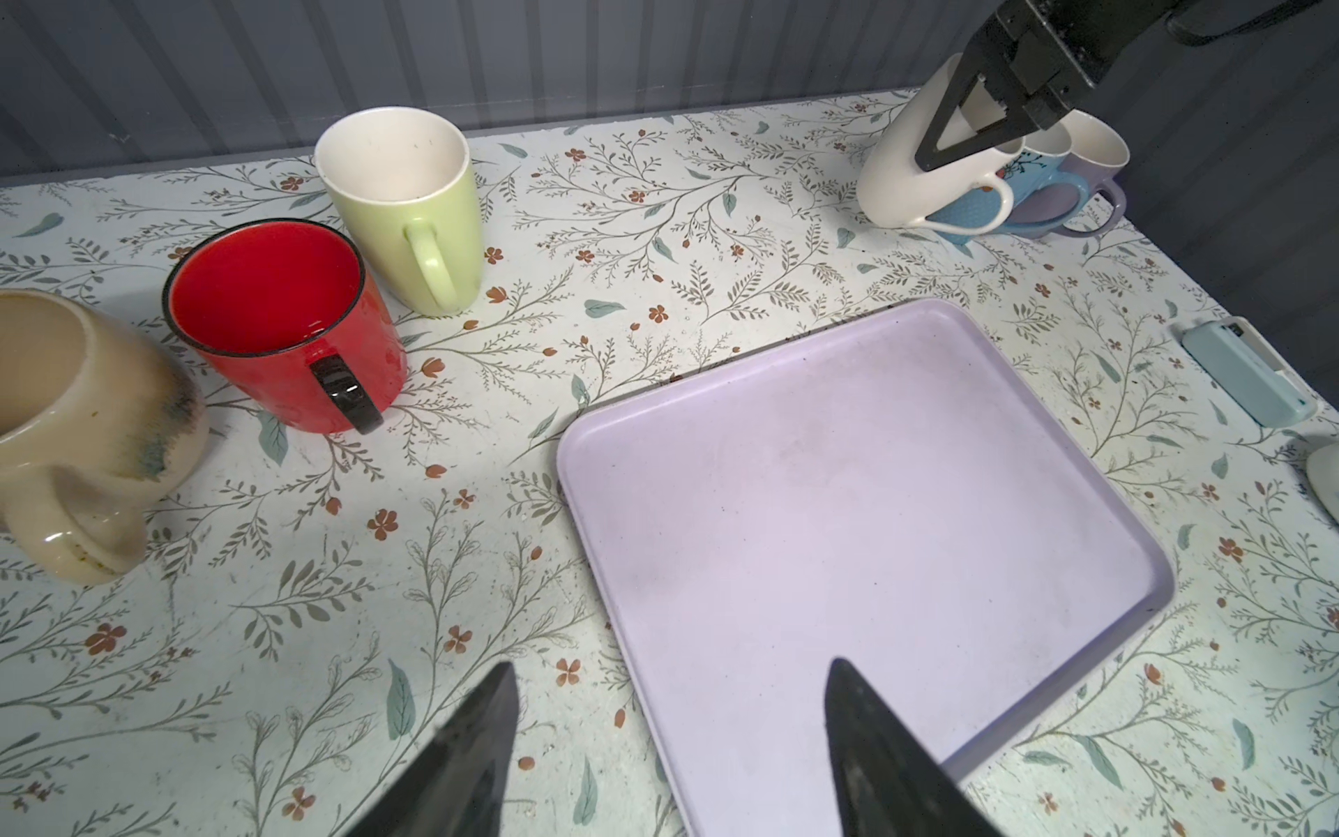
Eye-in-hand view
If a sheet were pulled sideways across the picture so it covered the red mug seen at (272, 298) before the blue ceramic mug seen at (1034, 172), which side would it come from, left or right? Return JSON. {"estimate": "left"}
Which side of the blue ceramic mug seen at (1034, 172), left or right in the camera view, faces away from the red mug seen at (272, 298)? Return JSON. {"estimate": "right"}
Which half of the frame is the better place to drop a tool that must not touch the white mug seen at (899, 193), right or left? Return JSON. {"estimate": "left"}
